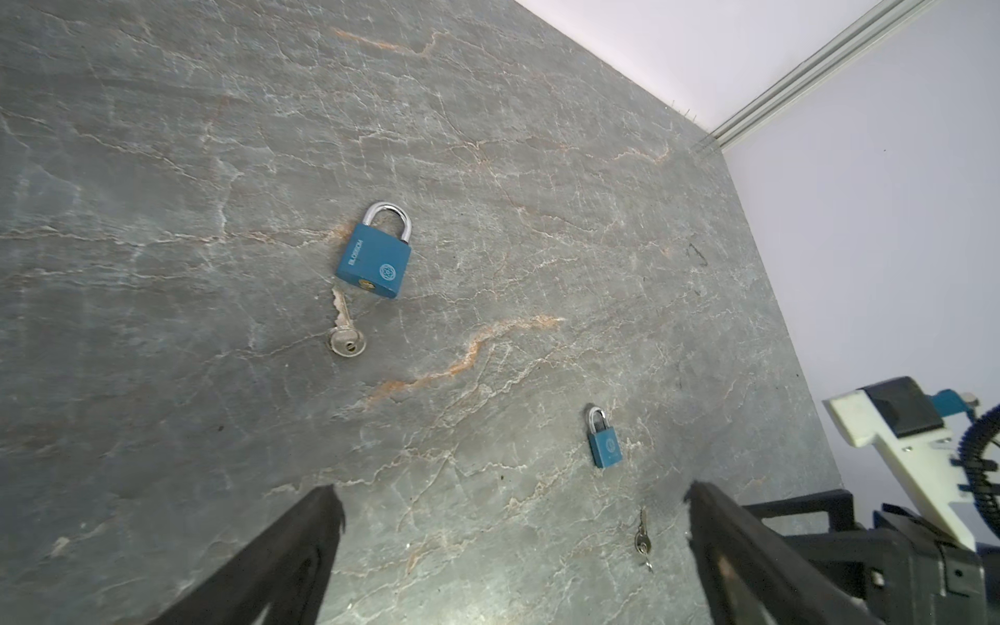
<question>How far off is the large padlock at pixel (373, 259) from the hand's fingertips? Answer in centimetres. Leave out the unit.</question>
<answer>17.0</answer>
